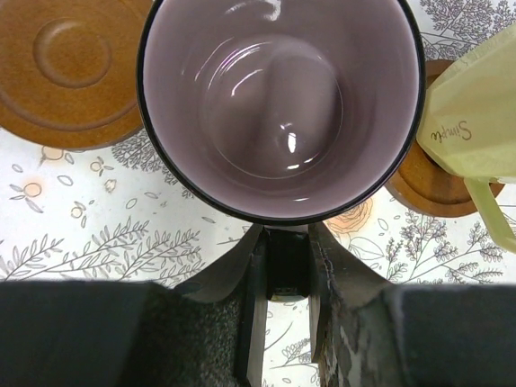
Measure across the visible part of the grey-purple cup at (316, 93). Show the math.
True size ≈ 7.9 cm
Edge pixels: (137, 93), (423, 93)
Size in pixels = 423 − 137 = 286 px
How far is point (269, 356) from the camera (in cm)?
22.0
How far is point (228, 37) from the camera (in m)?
0.127
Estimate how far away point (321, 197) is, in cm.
11.0
